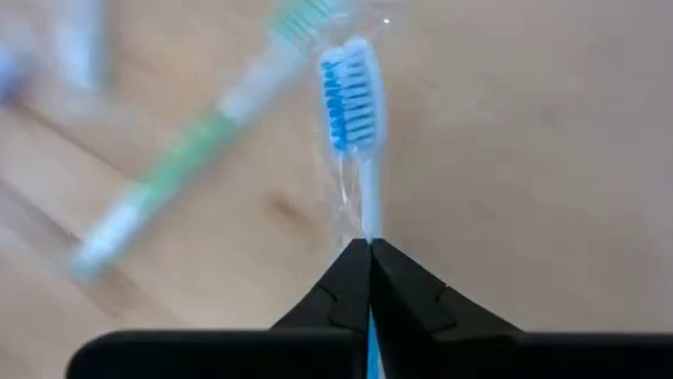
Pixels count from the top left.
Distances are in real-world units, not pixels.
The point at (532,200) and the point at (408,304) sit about 73 millimetres from each other.
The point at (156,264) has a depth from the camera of 175 millimetres.
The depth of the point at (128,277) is 182 millimetres.
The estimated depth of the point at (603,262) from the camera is 114 millimetres.
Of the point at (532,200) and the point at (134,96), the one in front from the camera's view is the point at (532,200).
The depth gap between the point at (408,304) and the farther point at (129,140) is 106 millimetres.
